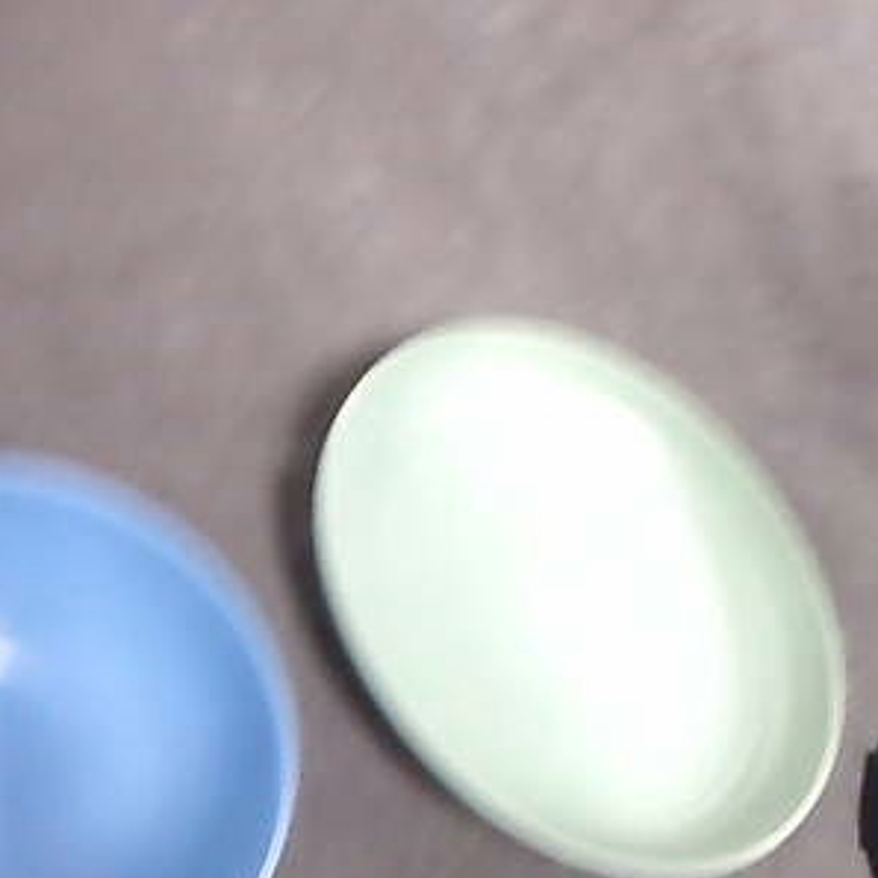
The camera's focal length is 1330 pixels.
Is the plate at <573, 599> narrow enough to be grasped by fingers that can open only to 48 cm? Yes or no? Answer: yes
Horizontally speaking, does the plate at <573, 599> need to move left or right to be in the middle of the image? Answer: left
